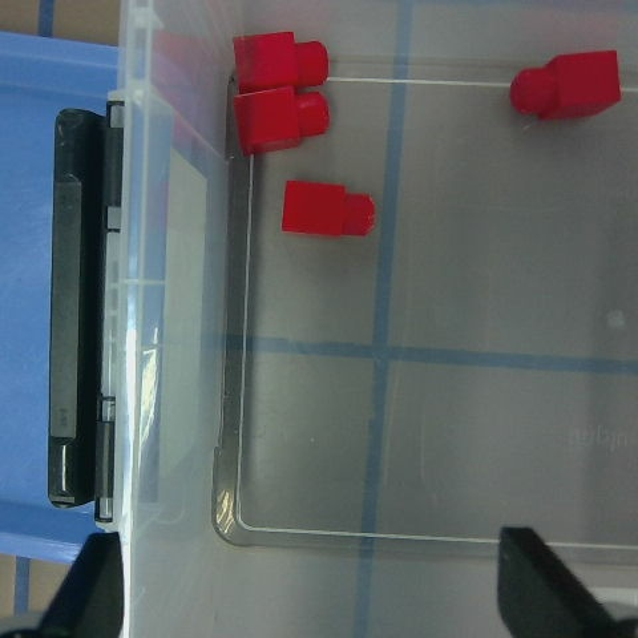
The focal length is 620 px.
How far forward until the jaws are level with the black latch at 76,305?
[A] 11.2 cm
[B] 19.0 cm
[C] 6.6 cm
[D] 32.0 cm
A
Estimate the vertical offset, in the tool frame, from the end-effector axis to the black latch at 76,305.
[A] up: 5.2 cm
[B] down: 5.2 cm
A
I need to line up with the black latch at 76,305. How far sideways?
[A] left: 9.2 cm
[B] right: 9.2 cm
A
